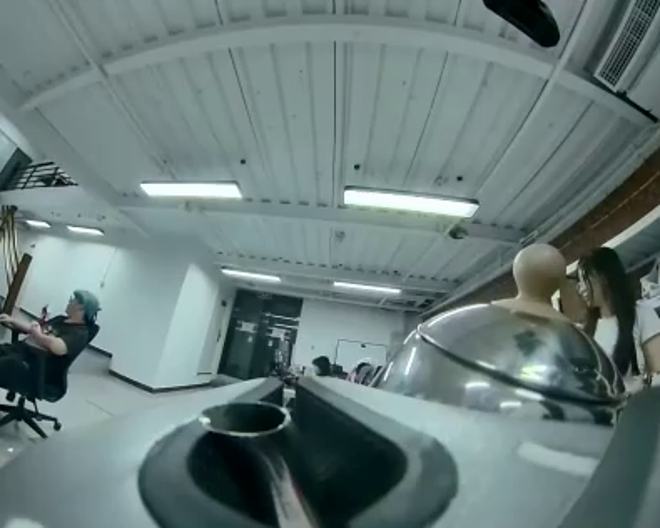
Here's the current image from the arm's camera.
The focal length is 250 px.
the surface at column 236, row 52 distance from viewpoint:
4.4 feet
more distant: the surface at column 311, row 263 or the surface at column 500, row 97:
The surface at column 311, row 263
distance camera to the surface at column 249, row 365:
15.4 feet
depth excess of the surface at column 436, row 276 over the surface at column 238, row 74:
10.5 feet
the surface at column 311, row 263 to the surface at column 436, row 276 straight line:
7.7 feet
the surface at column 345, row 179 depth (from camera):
8.3 feet
